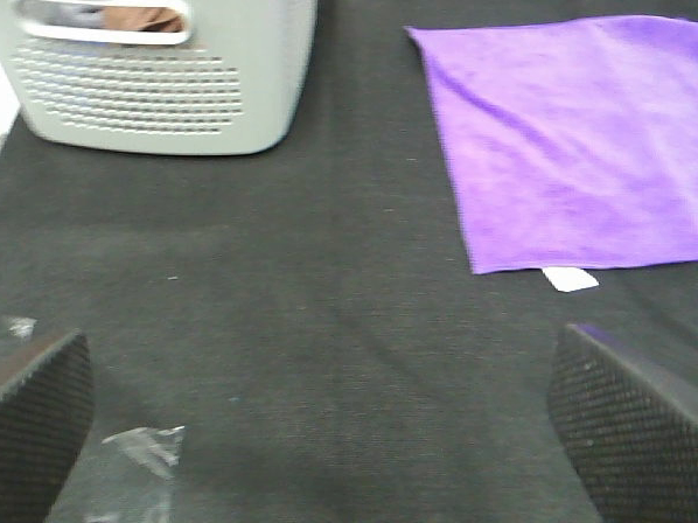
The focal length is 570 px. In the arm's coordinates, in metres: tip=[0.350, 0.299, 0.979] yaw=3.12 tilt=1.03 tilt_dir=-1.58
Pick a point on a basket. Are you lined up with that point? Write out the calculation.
Basket: at (161, 67)
Going straight down, the gripper lands: below the image
Gap right in the image ≈ -0.116 m
Gap up in the image ≈ 0.298 m
Image right, in the arm's axes = (cos(yaw), sin(yaw)) = (cos(3.12), sin(3.12)) = (-1.000, 0.022)
Image up, in the arm's axes = (-sin(yaw), cos(yaw)) = (-0.022, -1.000)
Move = gap right × image right + gap up × image up = -0.116 × (-1.000, 0.022) + 0.298 × (-0.022, -1.000) = (0.109, -0.301) m
New position = tip + move = (0.350, 0.299) + (0.109, -0.301) = (0.459, -0.002) m
Length of the move = √(0.109² + (-0.301)²) = 0.320 m
Lined up (within 0.02 m)? 0.320 ≥ 0.02, so no
